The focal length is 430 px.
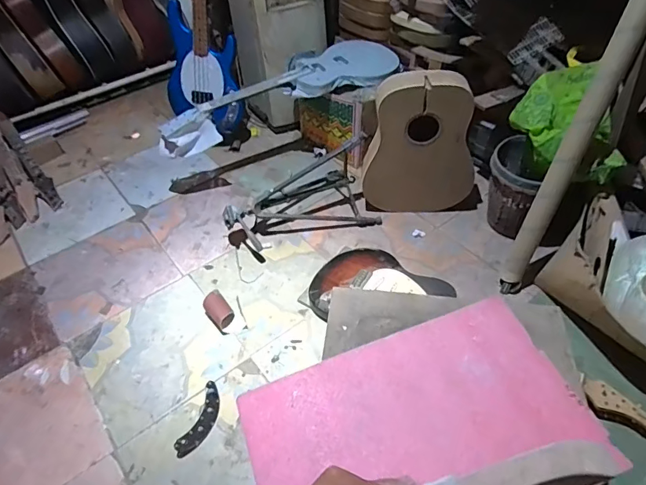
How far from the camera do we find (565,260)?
3.953 feet

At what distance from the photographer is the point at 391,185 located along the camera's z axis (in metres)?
1.525

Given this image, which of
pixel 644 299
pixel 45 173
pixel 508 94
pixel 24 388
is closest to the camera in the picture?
pixel 644 299

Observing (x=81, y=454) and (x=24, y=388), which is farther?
(x=24, y=388)

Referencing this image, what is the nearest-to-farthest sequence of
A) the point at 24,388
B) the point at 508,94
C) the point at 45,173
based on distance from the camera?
the point at 24,388 → the point at 508,94 → the point at 45,173

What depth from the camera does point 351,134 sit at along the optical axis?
5.518 ft

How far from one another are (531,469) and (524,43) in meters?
1.421

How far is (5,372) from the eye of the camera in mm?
1268

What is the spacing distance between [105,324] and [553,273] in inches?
52.84

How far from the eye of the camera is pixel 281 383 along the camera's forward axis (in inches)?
29.99

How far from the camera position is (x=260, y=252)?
148.9 cm

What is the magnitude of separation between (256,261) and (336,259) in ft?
0.922

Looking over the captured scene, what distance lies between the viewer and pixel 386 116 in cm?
132.6

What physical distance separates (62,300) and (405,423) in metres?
1.199

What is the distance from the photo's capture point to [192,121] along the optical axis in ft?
5.032

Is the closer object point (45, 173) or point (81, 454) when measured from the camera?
point (81, 454)

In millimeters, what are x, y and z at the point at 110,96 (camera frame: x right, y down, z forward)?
(-1061, -729, 2171)

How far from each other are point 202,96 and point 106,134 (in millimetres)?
539

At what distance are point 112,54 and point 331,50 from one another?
1.130m

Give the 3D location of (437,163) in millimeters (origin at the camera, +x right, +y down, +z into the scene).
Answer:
(378, -261, 1431)

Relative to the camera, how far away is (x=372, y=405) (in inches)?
28.40

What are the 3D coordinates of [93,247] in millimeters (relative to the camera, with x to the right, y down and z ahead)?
(-824, 18, 1558)
